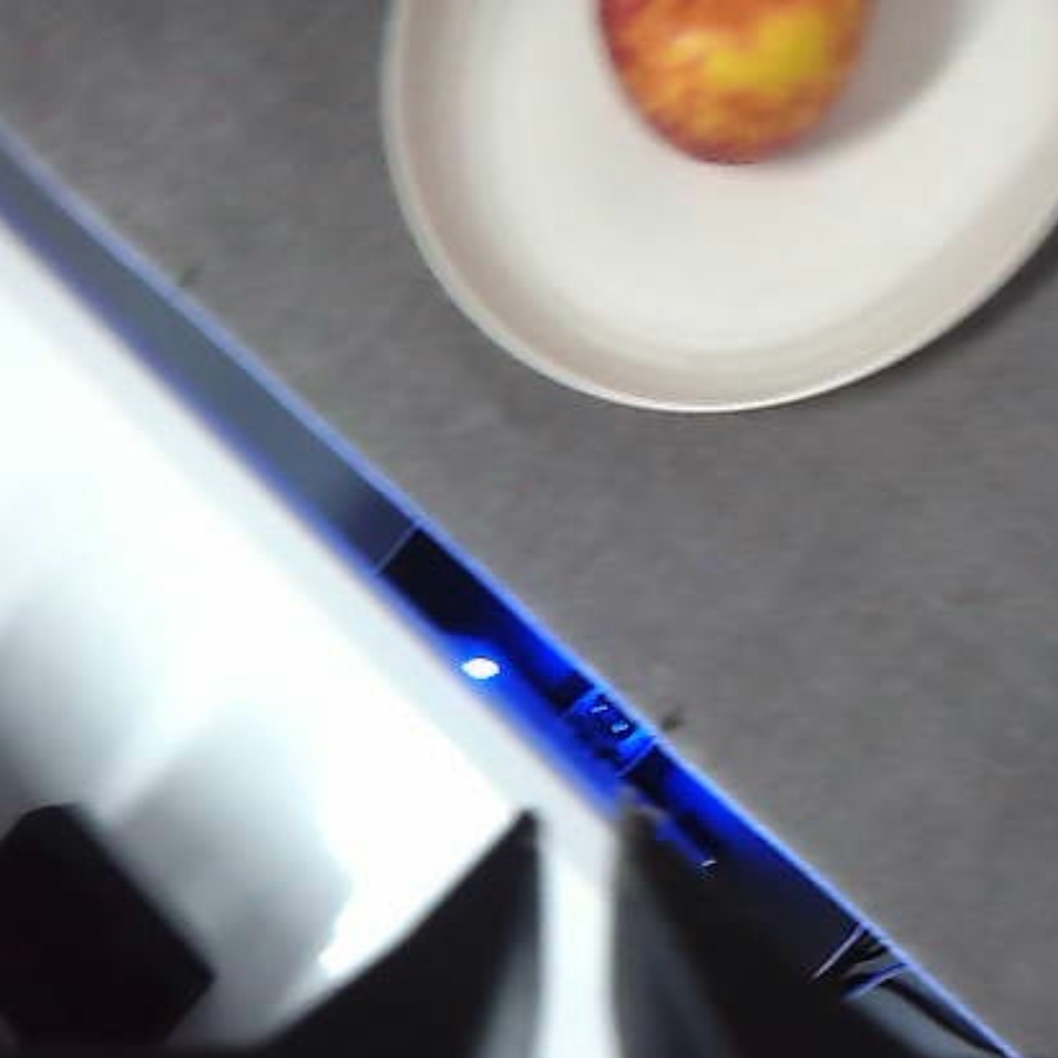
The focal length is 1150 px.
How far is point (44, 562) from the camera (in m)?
0.398
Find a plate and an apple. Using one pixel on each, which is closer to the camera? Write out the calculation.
Plate: at (780, 285), depth ≈ 33.2 cm
Apple: at (741, 57), depth ≈ 27.9 cm
Compare the depths: 27.9 < 33.2
Answer: apple
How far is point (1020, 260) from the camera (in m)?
0.317
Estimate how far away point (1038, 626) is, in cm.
31.6
